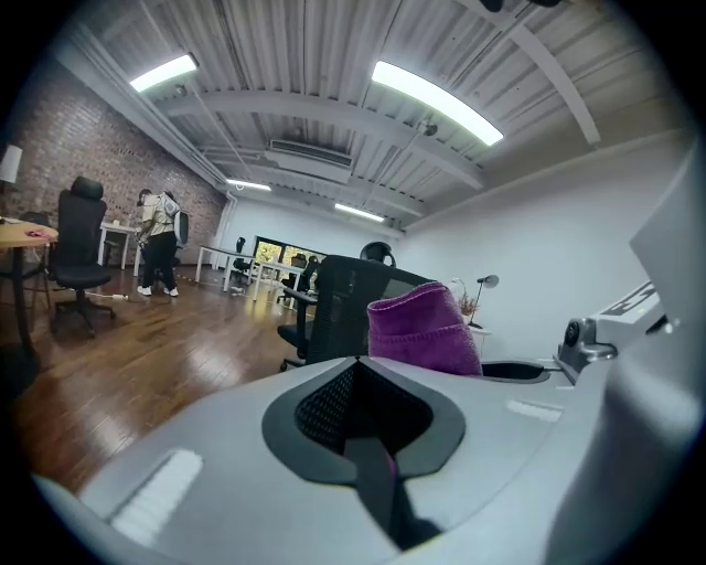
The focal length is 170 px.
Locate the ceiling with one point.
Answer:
[330, 99]

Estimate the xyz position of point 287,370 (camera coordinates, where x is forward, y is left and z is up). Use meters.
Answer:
(1.260, 0.561, -0.783)

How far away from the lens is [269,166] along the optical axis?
9.292 ft

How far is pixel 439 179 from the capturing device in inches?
101.40

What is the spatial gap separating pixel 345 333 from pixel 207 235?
214.61 inches

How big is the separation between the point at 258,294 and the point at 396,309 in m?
3.845

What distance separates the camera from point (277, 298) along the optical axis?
3.322m

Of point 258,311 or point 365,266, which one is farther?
point 258,311

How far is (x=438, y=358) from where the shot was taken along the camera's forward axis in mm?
103

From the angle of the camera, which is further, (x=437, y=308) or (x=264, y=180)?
(x=264, y=180)

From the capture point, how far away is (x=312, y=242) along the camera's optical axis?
4.818 metres

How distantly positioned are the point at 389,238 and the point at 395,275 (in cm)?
488.0

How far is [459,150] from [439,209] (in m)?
1.323

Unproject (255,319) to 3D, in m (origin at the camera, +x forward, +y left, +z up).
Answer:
(2.057, 1.340, -0.563)

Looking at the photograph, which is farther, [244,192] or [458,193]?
[244,192]

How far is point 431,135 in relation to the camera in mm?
1243

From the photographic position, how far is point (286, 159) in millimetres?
2465

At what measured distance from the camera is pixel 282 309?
9.367 feet
